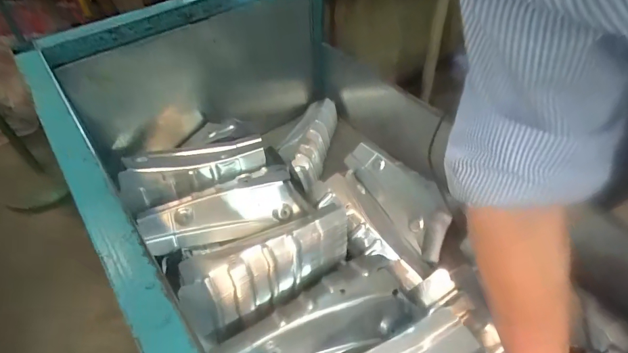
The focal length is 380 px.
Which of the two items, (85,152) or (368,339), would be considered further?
(368,339)

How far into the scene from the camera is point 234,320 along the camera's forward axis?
58.8 cm

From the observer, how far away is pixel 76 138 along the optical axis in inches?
19.02

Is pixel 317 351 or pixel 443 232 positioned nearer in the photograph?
pixel 317 351

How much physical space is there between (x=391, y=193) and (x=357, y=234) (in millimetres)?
144

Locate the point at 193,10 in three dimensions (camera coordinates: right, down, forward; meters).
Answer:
(-0.227, -0.313, 0.720)

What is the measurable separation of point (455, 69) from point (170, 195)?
4.730 ft

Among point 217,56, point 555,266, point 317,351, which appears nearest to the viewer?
point 555,266

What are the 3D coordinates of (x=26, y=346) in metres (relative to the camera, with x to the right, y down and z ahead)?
(-1.107, 0.656, 1.475)

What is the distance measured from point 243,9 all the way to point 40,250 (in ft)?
4.35

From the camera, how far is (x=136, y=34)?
72.7 cm

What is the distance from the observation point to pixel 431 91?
5.598 feet

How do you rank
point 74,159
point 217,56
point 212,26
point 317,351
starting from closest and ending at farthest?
point 74,159 → point 317,351 → point 212,26 → point 217,56

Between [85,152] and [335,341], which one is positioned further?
[335,341]

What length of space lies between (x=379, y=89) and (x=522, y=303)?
0.74m

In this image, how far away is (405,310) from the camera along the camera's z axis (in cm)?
58.1

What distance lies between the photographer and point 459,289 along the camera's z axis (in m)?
0.65

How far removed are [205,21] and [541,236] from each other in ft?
2.30

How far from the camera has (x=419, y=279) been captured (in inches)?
27.40

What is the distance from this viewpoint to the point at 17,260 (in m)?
1.46

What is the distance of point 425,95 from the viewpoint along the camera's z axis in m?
1.72

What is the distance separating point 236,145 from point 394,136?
450mm

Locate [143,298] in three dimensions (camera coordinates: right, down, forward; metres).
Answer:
(-0.147, 0.106, 0.331)
